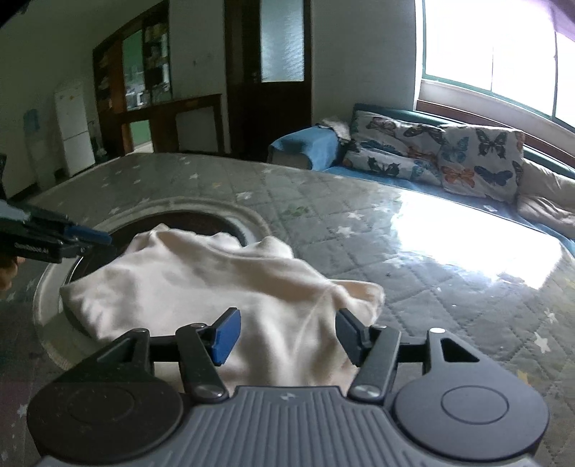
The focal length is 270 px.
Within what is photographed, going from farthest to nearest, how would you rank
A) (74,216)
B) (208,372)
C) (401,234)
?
(74,216) > (401,234) > (208,372)

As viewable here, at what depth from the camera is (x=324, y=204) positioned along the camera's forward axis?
382 mm

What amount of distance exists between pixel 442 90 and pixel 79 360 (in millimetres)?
2537

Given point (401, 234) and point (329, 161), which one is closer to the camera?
point (401, 234)

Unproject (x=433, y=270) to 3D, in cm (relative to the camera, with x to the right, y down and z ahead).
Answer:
(15.8, 2.5, 25.7)

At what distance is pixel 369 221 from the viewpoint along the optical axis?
343 millimetres

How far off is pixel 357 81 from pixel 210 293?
1935mm

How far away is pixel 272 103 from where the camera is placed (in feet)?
7.17

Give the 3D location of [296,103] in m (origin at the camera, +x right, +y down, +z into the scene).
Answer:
(0.061, -1.259, 2.052)

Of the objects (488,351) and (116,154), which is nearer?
(488,351)

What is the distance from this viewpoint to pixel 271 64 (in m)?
2.10

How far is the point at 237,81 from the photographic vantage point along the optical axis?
2.09 meters

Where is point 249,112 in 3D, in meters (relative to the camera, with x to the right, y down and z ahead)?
(-0.390, -1.333, 2.323)

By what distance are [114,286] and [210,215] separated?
18.5 centimetres

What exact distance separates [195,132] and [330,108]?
1484mm

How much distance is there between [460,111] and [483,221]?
1710 millimetres

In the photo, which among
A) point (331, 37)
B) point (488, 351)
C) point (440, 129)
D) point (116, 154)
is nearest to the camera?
point (488, 351)

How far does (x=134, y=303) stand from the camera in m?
0.20

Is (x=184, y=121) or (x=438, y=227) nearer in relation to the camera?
(x=438, y=227)

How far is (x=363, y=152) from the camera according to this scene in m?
1.43

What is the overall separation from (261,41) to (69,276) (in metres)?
2.65

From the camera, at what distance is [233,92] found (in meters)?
2.11

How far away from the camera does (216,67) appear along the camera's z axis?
2.00 meters
